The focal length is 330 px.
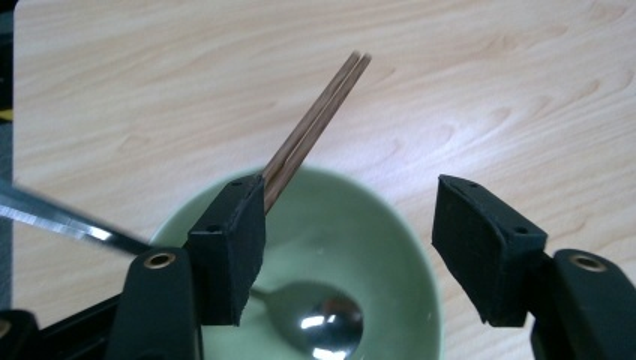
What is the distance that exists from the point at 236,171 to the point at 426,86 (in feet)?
0.516

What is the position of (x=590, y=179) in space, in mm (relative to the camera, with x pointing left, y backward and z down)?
(-189, -224, -1)

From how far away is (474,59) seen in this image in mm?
263

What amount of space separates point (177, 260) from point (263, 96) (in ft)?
0.632

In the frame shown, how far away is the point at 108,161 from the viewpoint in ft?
0.715

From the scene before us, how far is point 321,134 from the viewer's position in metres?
0.227

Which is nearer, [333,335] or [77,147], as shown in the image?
[333,335]

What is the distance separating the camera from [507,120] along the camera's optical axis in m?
0.241

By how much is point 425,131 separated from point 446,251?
0.157 meters

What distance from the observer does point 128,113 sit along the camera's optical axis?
233mm

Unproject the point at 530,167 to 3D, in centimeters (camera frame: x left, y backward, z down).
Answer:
(-14.8, -22.6, -0.9)

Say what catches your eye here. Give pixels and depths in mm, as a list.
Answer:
- metal spoon (326, 327): 154 mm

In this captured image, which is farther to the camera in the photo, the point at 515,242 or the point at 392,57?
the point at 392,57

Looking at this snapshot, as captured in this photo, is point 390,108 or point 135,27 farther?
point 135,27

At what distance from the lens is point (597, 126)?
241 millimetres

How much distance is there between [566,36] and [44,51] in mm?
427

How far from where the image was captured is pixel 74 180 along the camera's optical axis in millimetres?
212

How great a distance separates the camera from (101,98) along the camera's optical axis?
0.238 metres
